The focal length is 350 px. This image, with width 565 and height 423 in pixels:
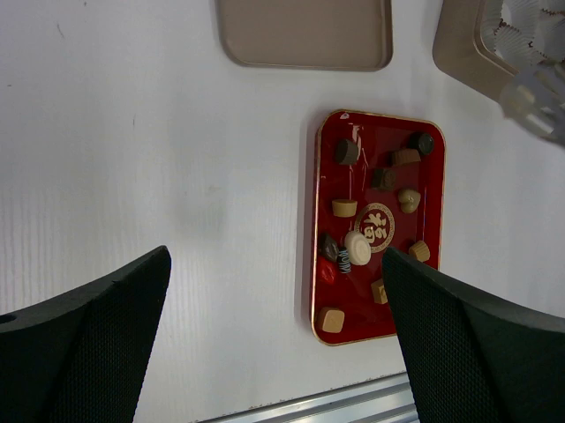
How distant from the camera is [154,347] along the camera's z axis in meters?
0.30

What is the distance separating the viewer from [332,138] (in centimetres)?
35.2

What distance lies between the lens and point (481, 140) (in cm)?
44.5

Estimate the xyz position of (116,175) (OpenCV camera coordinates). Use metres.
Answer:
(-0.135, -0.030, 0.279)

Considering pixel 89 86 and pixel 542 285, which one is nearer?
pixel 89 86

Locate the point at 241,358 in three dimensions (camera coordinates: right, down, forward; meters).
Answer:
(-0.040, 0.139, 0.332)

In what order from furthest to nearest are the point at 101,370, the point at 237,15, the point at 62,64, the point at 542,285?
the point at 542,285, the point at 237,15, the point at 62,64, the point at 101,370

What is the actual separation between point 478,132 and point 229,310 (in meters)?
0.38

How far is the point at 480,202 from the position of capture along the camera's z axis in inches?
17.77

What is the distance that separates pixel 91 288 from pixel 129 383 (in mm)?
35

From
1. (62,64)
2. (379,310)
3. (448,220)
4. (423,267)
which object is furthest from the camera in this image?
(448,220)

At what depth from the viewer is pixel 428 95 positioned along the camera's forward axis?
1.326 feet

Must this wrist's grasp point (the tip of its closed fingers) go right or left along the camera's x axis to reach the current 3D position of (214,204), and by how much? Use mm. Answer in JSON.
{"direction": "left", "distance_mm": 58}

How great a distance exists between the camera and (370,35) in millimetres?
364

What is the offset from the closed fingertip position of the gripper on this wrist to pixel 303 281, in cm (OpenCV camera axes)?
(2.4, 5.1, 20.4)

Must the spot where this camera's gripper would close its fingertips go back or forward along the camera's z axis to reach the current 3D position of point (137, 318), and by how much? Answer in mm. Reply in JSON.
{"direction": "back", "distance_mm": 34}

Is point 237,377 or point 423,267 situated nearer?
point 423,267

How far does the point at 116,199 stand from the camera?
280 millimetres

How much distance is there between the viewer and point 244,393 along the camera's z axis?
33.6cm

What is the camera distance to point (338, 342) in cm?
35.3

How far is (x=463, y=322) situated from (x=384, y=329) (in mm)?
323

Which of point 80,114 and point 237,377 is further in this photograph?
point 237,377

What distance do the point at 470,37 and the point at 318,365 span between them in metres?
0.38

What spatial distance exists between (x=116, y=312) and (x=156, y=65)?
245mm

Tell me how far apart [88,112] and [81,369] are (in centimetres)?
24.2

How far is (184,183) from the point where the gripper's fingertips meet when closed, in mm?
177

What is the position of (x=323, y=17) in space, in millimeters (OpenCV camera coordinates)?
(40, -195, 341)
